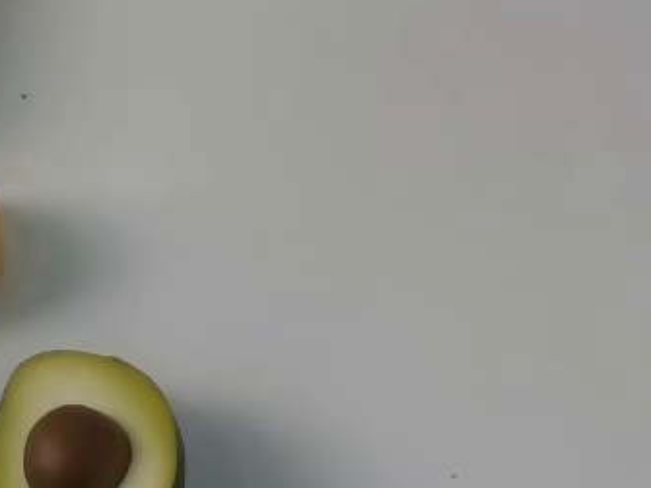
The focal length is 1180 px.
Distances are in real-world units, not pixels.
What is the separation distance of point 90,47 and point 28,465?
0.244m

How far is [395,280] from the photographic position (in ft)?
1.504

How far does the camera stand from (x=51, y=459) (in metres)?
0.360

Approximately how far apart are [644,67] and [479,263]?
13.7 cm

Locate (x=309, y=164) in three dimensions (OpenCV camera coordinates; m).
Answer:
(-0.006, -0.034, 0.497)

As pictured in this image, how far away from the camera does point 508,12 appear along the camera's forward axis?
558 millimetres

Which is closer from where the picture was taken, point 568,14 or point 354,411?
point 354,411

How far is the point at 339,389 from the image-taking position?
1.405 ft

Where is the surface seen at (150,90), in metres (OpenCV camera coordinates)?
(-0.079, -0.069, 0.528)

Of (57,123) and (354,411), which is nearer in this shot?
(354,411)

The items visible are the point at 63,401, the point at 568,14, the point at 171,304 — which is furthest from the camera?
the point at 568,14

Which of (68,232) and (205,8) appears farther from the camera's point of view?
(205,8)

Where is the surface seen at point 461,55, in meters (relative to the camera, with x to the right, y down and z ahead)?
(0.062, -0.086, 0.539)

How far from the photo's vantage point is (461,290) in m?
0.455

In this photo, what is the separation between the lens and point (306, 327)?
1.460 feet

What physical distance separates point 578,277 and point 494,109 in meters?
0.094

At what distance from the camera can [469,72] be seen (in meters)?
0.531

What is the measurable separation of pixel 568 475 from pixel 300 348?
10.3 centimetres

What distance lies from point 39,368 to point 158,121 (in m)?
0.153

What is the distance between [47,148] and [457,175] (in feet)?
0.577

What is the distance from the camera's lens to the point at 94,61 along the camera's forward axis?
0.542 m

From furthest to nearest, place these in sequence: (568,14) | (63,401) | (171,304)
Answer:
(568,14)
(171,304)
(63,401)

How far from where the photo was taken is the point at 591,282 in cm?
45.8
